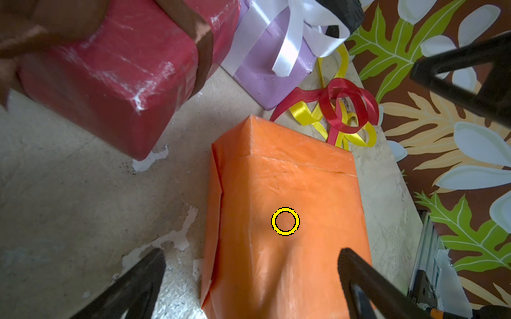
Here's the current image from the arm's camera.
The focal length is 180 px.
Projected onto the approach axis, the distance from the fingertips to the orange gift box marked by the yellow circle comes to 21 millimetres.
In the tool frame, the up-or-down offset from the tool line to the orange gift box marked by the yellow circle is 4 millimetres up.
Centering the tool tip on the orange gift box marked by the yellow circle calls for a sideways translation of 19 millimetres to the right.
